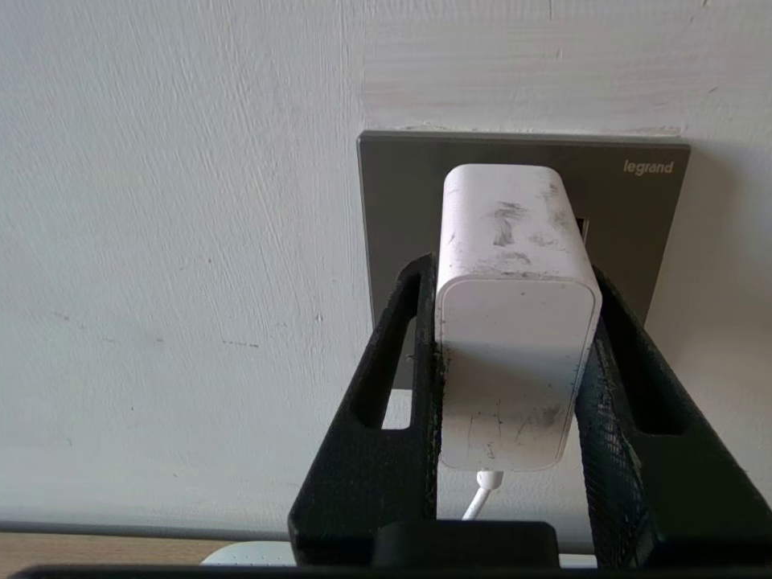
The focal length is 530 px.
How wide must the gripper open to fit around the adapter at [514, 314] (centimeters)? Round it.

3cm

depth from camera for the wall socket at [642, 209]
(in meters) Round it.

0.15m

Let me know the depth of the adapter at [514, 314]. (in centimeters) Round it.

10cm

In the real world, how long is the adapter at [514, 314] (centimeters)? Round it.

7cm

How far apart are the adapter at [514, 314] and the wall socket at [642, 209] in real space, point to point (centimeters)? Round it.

8cm

